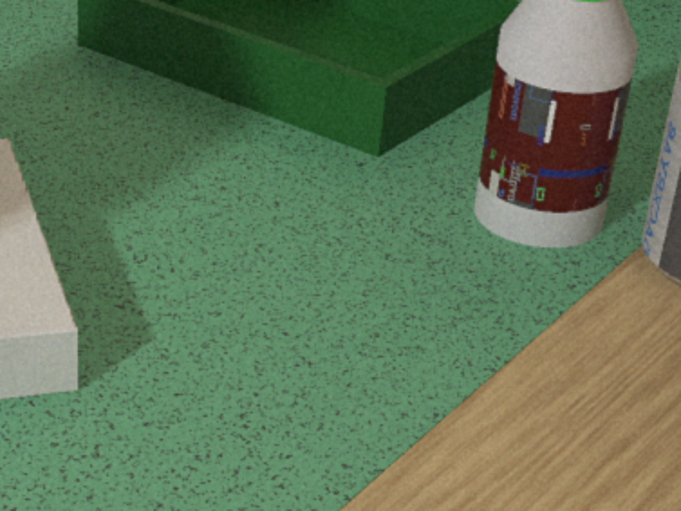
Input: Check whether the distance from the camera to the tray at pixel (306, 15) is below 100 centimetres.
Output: Yes.
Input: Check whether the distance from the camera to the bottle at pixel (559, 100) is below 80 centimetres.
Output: Yes.
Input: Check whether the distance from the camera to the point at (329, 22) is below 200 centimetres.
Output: Yes.
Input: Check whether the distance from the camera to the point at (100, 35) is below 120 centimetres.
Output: Yes.
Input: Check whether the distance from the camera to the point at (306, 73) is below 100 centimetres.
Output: Yes.
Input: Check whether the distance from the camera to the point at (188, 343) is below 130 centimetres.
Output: Yes.
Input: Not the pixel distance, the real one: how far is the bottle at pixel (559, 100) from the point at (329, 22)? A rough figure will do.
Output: Somewhere around 22 centimetres.
